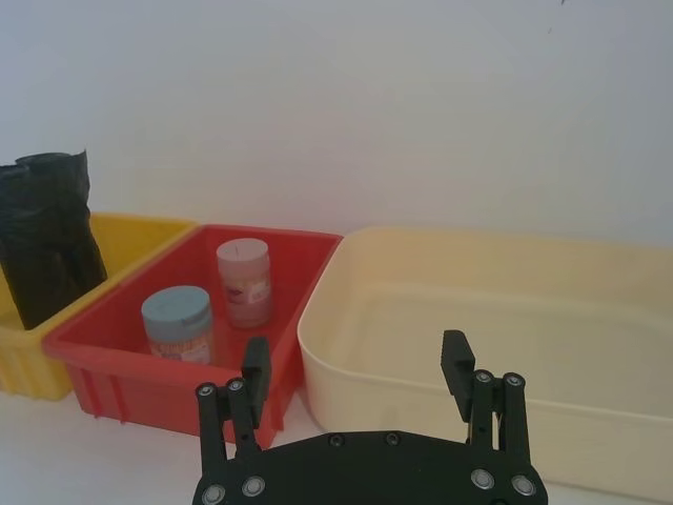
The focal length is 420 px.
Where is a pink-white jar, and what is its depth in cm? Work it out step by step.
Pixel: (244, 263)
Opposite edges: (240, 239), (253, 326)
Size in the image = √((253 - 240)² + (326 - 239)²) = 88 px
Physical size ≈ 8.7 cm
Depth = focal length × physical size / size in the image = 420 × 8.7 / 88 = 41.5 cm
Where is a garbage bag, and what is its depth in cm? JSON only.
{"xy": [49, 255], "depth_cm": 40.4}
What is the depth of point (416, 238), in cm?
47.3
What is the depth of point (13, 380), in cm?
33.2
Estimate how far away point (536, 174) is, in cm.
46.4
